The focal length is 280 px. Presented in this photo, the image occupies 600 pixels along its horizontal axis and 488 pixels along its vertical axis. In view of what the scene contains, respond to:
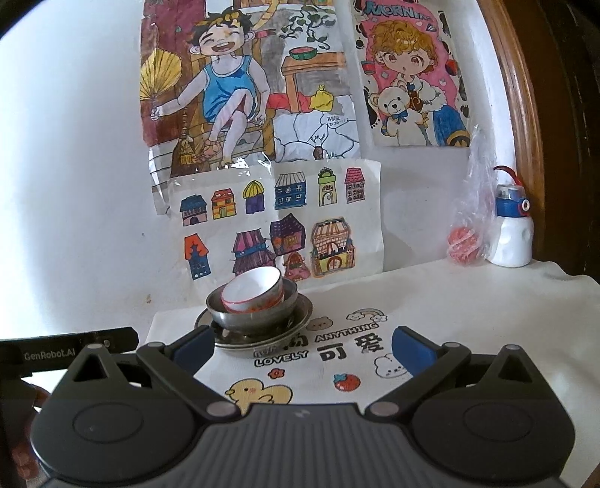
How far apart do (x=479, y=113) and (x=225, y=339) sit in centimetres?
70.3

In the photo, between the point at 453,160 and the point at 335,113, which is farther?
the point at 453,160

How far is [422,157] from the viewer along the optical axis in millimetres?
501

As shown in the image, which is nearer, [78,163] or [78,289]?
[78,163]

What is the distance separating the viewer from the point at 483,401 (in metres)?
0.050

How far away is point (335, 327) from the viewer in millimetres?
382

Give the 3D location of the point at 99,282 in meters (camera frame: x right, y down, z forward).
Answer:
(-0.414, 0.045, 0.453)

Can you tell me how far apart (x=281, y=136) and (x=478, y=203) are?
0.375m

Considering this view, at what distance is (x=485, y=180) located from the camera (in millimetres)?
416

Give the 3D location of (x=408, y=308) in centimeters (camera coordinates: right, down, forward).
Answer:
(16.0, 7.3, 39.7)

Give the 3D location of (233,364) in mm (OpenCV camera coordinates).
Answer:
(-89, 131, 327)

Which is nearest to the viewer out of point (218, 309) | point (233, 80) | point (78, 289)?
point (218, 309)

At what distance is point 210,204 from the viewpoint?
0.457m

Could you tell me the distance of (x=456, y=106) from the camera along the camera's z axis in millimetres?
480

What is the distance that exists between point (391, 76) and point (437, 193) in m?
0.262

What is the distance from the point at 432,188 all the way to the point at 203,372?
0.534 metres

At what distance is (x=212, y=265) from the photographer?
48.9 cm

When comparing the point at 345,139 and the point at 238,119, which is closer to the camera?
the point at 238,119

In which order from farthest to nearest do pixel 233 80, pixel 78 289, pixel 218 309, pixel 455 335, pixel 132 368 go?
1. pixel 78 289
2. pixel 233 80
3. pixel 218 309
4. pixel 455 335
5. pixel 132 368

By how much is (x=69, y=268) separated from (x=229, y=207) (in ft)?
1.252

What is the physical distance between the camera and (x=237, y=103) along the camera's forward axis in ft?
1.358

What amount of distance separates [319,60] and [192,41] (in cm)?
24.0

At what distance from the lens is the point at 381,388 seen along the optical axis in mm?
256
